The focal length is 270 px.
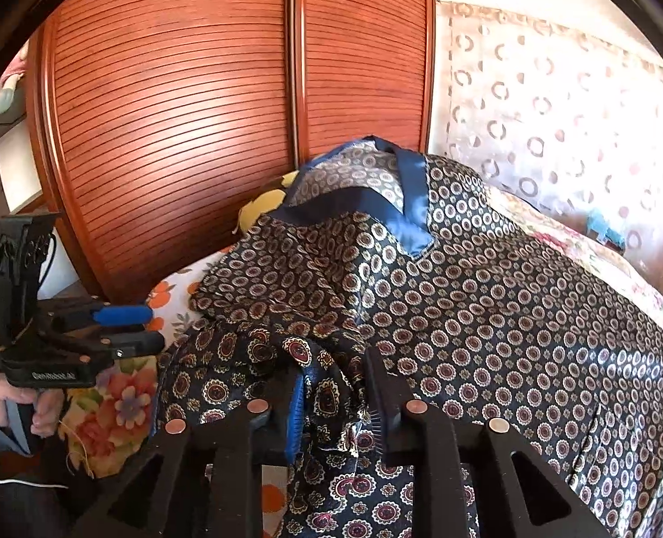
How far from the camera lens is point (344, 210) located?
0.31 meters

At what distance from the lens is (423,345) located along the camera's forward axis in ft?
0.72

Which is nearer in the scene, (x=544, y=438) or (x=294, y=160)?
(x=544, y=438)

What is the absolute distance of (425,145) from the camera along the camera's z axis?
122.1 centimetres

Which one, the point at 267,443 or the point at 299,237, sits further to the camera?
the point at 299,237

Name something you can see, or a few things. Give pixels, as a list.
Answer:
- patterned robe (494, 329)

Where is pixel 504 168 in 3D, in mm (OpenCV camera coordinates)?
(1249, -759, 1659)

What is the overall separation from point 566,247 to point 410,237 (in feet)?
3.29

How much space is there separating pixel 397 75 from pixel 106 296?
1287 millimetres

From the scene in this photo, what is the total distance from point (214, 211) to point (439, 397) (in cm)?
77.4

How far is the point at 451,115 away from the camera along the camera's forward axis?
5.878 feet

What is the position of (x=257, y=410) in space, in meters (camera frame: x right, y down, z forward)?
(-0.024, 0.044, 0.078)

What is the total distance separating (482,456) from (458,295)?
0.23m

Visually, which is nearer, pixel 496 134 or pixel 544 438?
pixel 544 438

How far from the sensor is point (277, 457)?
0.07 meters

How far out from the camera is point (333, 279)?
263 mm

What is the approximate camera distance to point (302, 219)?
0.35 m

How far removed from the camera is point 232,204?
2.610 feet
